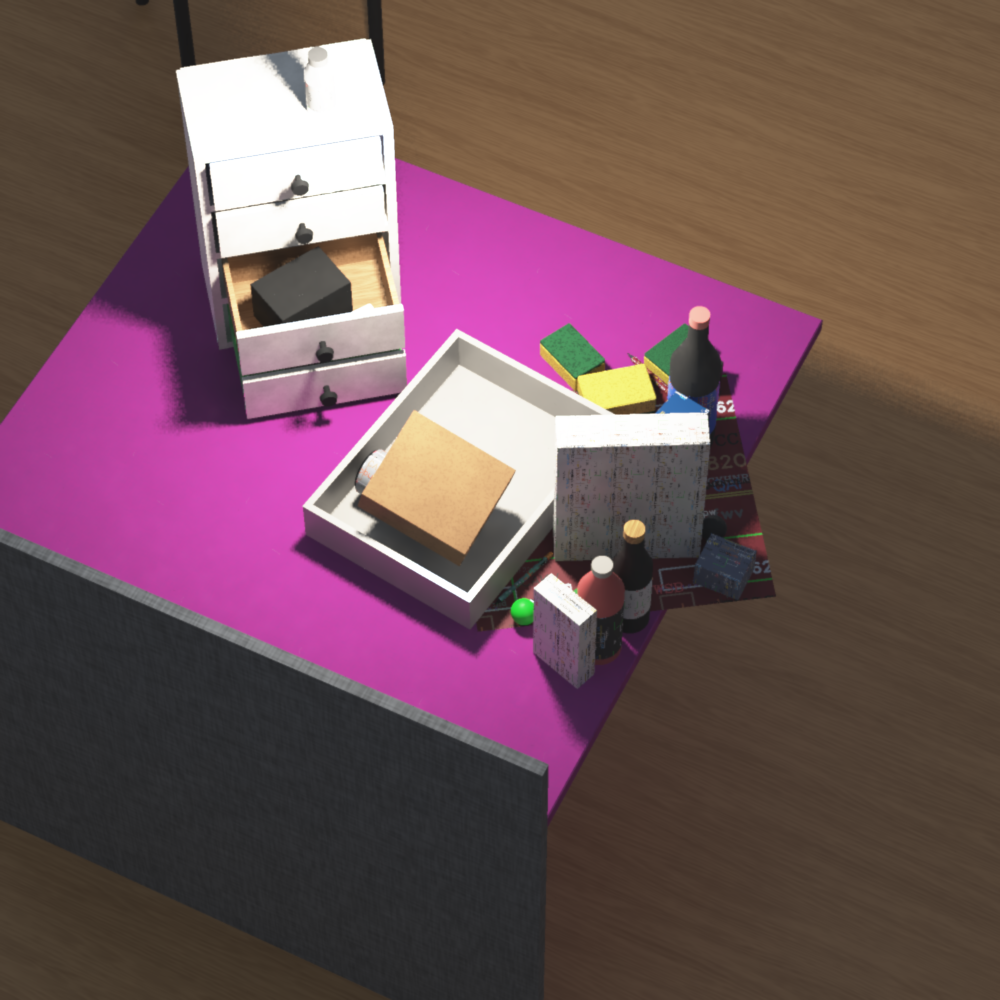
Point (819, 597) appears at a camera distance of 5.37 metres.
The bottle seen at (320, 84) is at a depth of 4.34 metres.
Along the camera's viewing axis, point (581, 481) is 4.34 metres out.
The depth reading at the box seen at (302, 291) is 4.54 metres.
